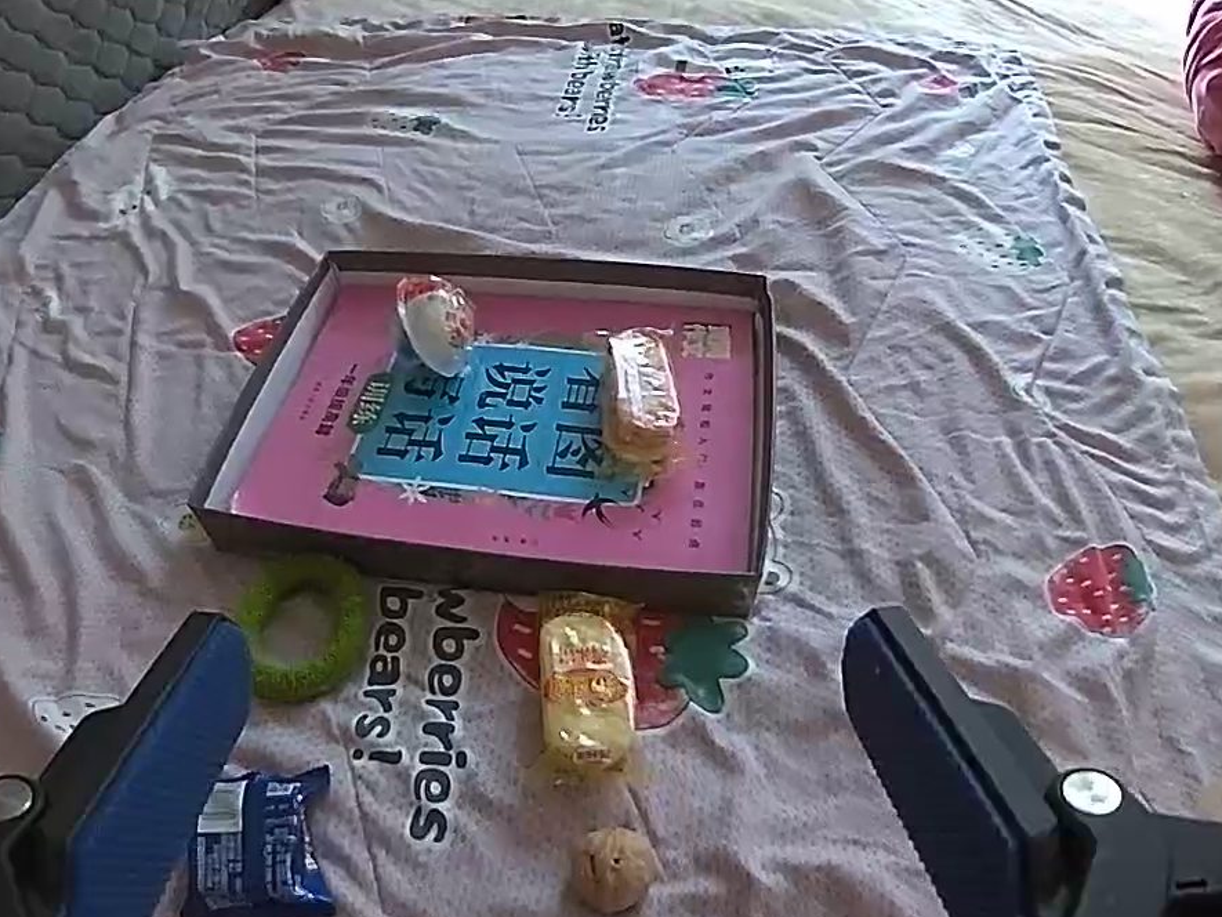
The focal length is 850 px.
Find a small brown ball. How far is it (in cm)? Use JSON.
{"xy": [612, 867], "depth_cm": 28.9}
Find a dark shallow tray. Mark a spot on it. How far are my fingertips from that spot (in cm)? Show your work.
Where the fingertips would meet: at (560, 622), depth ≈ 12.9 cm
Dark shallow tray: at (485, 546), depth ≈ 44.1 cm
Forward = object depth - fingertip depth = 44.1 - 12.9 = 31.2 cm
Right of the fingertips ≈ -3.7 cm
Down from the fingertips ≈ 4.6 cm
Distance = sqrt(forward^2 + right^2 + down^2) = sqrt(31.2^2 + (-3.7)^2 + 4.6^2) = 31.8 cm
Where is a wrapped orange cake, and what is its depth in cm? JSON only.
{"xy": [642, 397], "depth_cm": 47.2}
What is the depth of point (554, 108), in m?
0.768
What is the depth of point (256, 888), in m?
0.291
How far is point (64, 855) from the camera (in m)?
0.066
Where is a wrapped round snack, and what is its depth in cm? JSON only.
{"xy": [432, 318], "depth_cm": 50.4}
